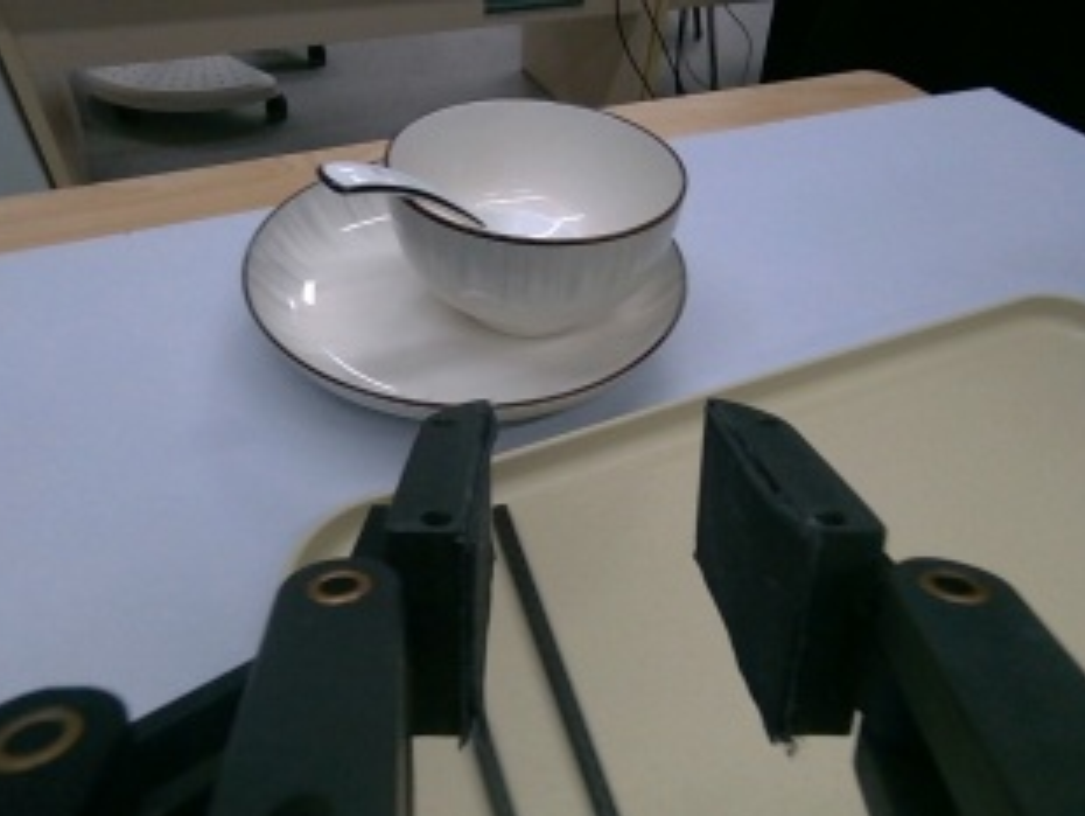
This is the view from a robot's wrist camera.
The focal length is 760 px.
estimated depth of the beige tray seen at (1044, 450):
293 mm
the bowl seen at (572, 180) measured width:
99 mm
